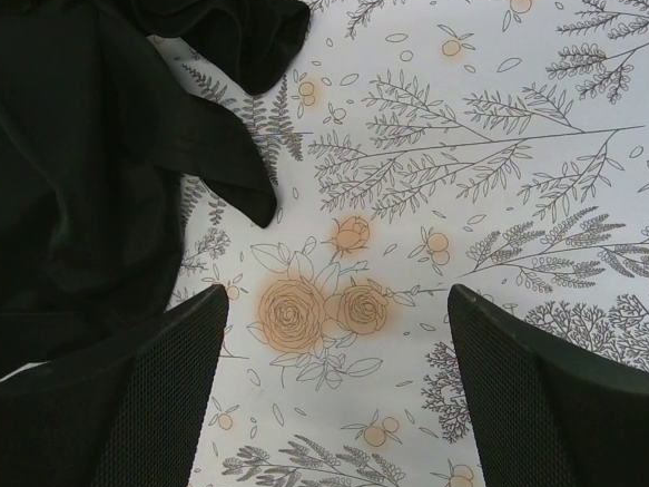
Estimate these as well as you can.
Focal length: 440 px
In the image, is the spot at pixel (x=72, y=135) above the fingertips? yes
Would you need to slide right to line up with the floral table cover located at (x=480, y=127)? yes
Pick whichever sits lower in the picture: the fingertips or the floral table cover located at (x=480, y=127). the fingertips
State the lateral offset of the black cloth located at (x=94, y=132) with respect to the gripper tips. 13.1 cm to the left
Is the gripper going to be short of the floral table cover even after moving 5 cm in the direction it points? yes
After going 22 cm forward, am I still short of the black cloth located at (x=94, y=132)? no
